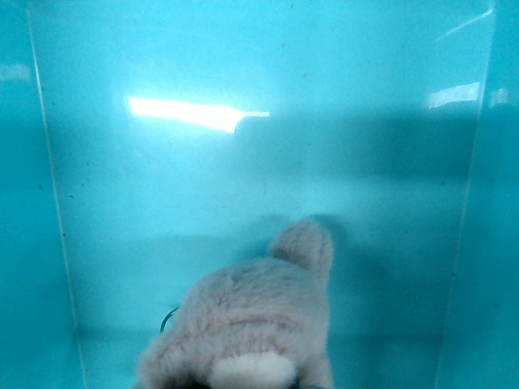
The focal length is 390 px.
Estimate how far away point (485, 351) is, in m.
0.19
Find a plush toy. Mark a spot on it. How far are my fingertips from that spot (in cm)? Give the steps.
Where the fingertips would meet: pixel (251, 383), depth ≈ 16.4 cm
Plush toy: pixel (245, 337), depth ≈ 12.8 cm
Ahead = object depth - fingertip depth = 12.8 - 16.4 = -3.6 cm
Right of the fingertips ≈ 0.0 cm
Down from the fingertips ≈ -2.9 cm
Distance = sqrt(ahead^2 + right^2 + down^2) = sqrt((-3.6)^2 + 0.0^2 + (-2.9)^2) = 4.6 cm
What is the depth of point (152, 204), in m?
0.21
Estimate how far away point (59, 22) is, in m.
0.18
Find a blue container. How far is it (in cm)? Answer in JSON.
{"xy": [143, 135], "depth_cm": 19.8}
